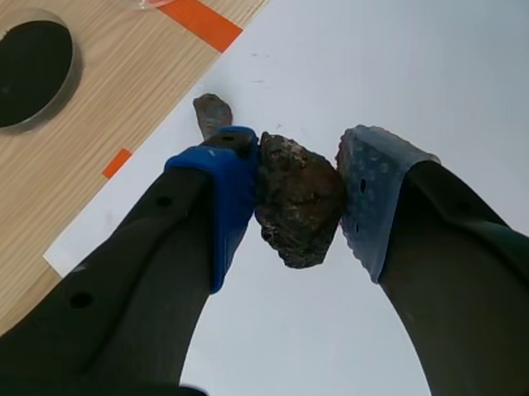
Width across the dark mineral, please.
approximately 2.5 cm

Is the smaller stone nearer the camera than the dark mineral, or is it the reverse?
the dark mineral

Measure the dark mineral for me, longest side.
approximately 3.5 cm

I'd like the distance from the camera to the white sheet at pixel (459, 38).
approximately 28.5 cm

